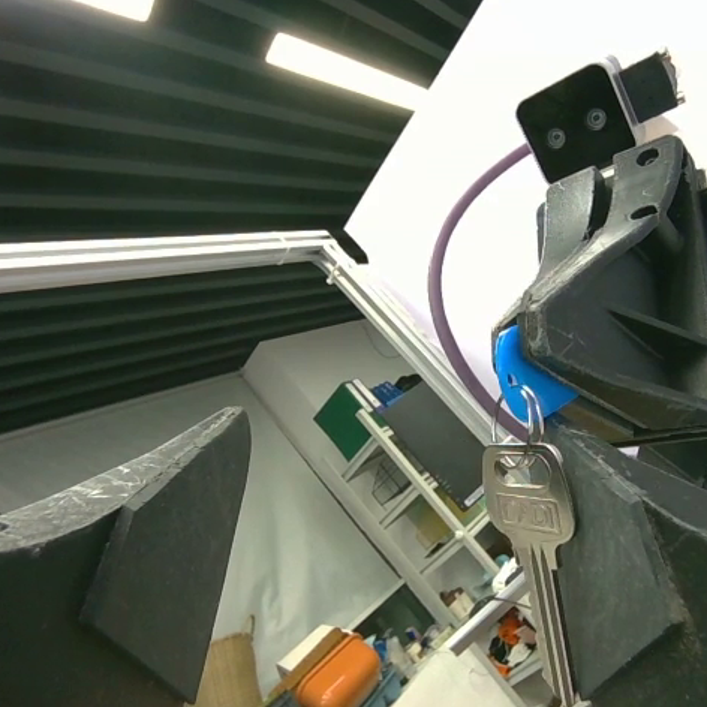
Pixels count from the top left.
Prompt: In a Cartesian frame with y pointing up over the image, would subtracting the y of the thin silver-grey key located at (530, 508) from the y of the blue tag located at (514, 372) give a positive or negative number?
Response: positive

Prompt: Which side of the blue tag located at (514, 372) would you tap to send it away from the middle of the picture, right or left?
Response: left

Prompt: Which side of the blue tag located at (514, 372) do I nudge, right or left, so it ends up closer to the middle of the image?
Response: right

